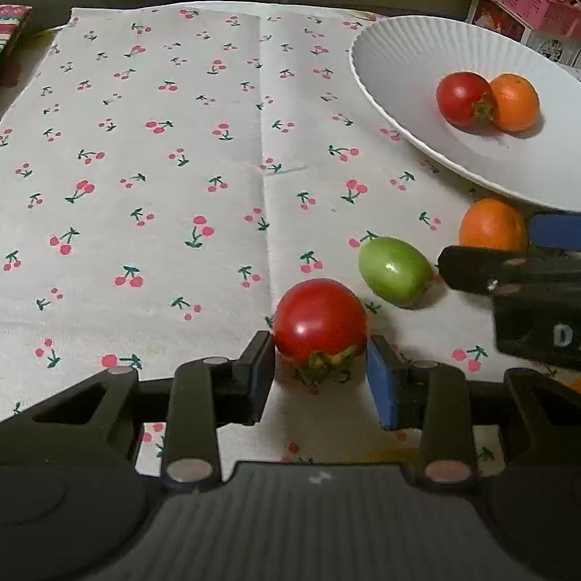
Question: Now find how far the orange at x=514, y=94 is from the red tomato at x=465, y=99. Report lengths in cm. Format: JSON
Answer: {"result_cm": 4.2}

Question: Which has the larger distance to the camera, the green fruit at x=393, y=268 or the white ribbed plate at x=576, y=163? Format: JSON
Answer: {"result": "white ribbed plate"}

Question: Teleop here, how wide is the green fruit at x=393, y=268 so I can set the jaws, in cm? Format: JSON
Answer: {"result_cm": 3.4}

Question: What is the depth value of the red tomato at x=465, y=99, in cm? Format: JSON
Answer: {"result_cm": 25.7}

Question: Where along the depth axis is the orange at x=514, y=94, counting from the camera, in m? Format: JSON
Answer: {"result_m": 0.265}

